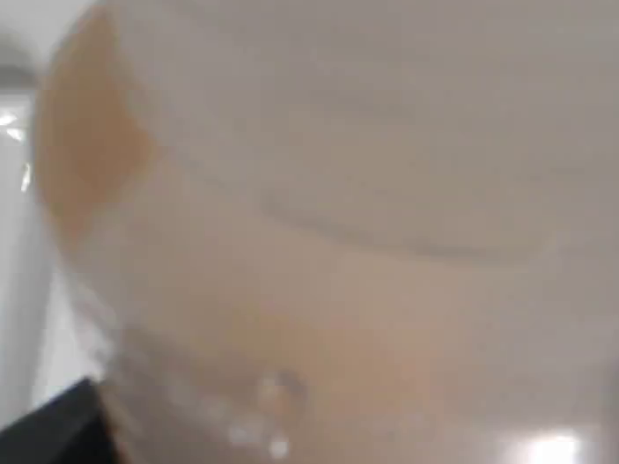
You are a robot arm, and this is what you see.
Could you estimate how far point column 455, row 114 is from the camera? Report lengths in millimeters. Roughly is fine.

282 millimetres

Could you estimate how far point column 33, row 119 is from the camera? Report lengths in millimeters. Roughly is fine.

298 millimetres

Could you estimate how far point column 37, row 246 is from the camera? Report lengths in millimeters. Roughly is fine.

327 millimetres

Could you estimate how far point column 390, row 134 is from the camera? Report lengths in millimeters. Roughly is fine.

282 millimetres

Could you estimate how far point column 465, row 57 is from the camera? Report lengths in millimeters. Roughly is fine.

280 millimetres

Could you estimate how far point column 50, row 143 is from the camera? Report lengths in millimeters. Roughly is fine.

299 millimetres

